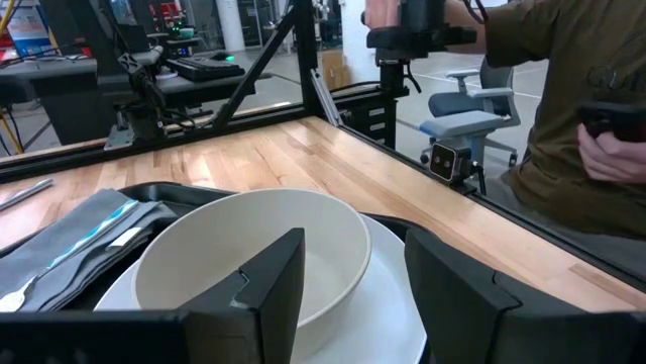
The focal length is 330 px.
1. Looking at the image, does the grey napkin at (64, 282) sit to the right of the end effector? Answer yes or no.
No
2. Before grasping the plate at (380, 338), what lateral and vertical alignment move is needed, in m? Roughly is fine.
Right by 0.03 m, down by 0.14 m
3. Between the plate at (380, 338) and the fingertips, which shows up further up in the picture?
The fingertips
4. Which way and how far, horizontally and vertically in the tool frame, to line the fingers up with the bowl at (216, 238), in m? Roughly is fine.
Left by 0.12 m, down by 0.10 m
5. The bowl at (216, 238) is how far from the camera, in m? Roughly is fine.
Roughly 0.31 m
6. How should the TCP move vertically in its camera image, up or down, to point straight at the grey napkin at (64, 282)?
Down
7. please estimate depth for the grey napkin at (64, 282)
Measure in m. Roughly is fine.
Roughly 0.31 m
